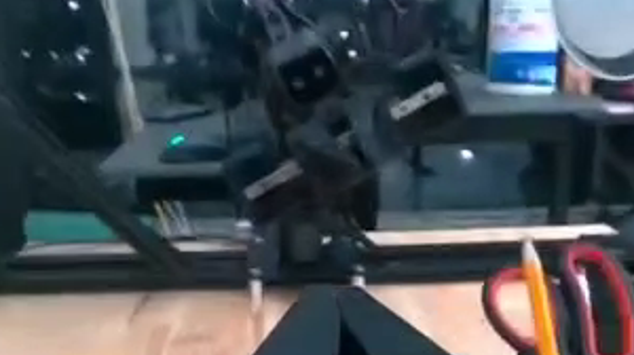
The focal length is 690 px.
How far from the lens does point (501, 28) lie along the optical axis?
43.14 inches

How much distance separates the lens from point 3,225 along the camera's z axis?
0.718 metres

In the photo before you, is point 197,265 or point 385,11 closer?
point 385,11

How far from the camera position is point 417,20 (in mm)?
549

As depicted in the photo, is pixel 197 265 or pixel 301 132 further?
pixel 197 265

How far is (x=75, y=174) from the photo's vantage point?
0.665 metres

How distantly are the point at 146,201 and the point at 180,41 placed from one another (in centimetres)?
251.3

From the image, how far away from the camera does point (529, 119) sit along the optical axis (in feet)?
3.379

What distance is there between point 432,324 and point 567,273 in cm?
28.8

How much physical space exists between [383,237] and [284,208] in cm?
34.2

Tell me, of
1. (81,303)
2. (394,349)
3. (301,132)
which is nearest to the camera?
(394,349)

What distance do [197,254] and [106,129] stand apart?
290.1 centimetres

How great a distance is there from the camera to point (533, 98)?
1.087 m

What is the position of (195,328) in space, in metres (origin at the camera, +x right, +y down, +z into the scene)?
(-0.111, 0.137, 0.614)

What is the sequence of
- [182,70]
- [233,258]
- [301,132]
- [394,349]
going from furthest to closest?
[182,70], [233,258], [301,132], [394,349]

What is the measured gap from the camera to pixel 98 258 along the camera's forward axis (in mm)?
738

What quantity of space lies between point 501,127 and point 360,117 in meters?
0.570

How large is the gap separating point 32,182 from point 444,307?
0.462 m

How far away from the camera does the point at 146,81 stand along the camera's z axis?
3421mm

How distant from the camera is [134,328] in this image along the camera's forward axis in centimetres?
61.3

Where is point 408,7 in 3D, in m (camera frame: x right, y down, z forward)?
(0.072, -0.135, 0.552)

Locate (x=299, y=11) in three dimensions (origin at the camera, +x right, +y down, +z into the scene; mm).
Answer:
(-15, -133, 554)
